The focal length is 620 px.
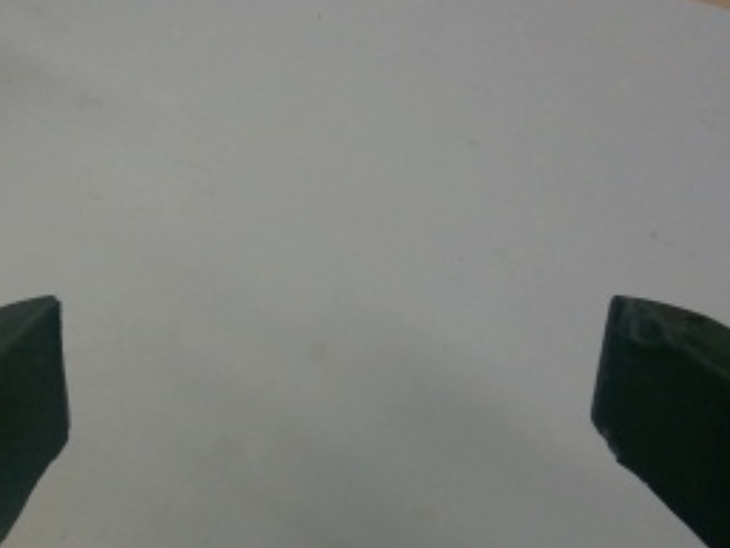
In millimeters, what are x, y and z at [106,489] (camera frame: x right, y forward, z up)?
(-72, 163, -61)

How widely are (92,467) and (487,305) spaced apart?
0.445 feet

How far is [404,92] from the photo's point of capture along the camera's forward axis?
0.901 feet

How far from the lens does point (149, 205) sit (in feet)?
0.732

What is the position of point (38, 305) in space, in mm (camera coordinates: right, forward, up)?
(-47, 83, -4)

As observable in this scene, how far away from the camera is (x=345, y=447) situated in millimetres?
181

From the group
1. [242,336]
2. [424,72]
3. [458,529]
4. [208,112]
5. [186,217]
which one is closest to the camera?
[458,529]

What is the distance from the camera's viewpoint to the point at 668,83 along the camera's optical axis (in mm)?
297

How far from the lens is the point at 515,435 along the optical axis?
0.190 m

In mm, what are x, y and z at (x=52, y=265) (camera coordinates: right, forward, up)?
(-109, 203, 3)

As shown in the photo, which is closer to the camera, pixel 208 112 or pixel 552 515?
pixel 552 515

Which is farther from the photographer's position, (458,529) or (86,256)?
(86,256)

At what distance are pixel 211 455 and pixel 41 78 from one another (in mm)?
191

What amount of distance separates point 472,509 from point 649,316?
10.5 centimetres

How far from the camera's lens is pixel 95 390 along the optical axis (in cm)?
17.9

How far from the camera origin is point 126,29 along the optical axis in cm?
28.1

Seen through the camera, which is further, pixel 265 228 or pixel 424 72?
pixel 424 72

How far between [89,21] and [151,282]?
0.525 ft

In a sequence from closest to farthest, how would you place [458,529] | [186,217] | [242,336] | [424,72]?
[458,529] → [242,336] → [186,217] → [424,72]

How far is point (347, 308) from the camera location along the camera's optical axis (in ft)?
0.684

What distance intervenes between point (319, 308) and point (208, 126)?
0.098 m

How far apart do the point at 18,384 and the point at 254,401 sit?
0.114m

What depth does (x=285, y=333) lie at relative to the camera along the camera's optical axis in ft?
0.655
